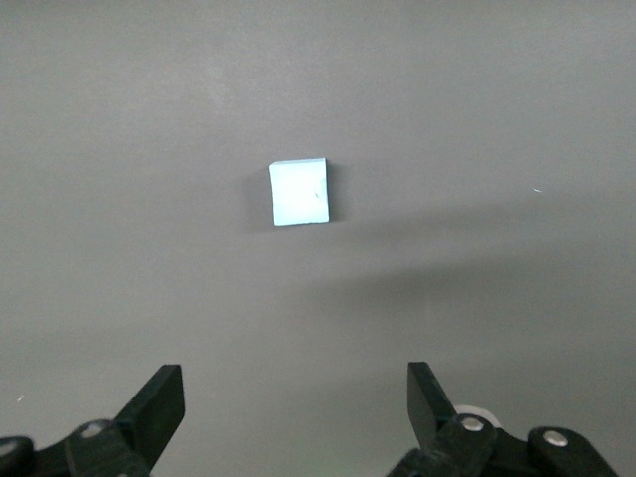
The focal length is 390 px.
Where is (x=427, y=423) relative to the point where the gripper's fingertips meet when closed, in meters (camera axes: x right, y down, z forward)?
(0.045, -0.004, -0.040)

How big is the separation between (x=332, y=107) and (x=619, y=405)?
0.55 m

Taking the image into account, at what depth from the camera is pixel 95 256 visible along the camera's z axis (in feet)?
1.57

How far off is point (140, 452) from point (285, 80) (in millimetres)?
392

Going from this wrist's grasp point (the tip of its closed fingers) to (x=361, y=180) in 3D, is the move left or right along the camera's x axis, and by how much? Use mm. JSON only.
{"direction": "right", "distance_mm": 57}

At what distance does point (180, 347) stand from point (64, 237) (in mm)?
199

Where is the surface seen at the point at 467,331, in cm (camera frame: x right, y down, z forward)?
(19.0, 11.5, 49.9)

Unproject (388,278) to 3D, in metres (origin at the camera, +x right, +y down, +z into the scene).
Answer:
(0.084, 0.045, 0.482)

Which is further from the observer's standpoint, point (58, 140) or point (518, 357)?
point (518, 357)

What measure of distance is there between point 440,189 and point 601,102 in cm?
19.8

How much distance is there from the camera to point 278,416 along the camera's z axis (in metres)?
0.54

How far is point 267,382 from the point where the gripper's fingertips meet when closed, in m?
0.38

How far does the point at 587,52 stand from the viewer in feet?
1.36

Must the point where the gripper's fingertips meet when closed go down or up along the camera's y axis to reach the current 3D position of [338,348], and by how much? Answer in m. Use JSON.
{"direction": "down", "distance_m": 0.077}

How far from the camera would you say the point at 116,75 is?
1.393ft

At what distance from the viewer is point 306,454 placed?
1.805 ft

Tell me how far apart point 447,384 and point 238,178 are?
0.38m

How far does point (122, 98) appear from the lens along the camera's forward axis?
1.414 feet

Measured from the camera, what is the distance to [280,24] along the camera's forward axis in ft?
1.35

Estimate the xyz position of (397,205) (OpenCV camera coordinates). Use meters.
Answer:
(0.091, -0.045, 0.458)

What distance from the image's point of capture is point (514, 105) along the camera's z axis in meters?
0.43

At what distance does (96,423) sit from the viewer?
0.11m

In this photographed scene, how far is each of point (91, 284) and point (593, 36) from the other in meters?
0.65

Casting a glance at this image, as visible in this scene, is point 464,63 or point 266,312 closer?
point 464,63

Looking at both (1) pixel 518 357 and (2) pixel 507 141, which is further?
(1) pixel 518 357
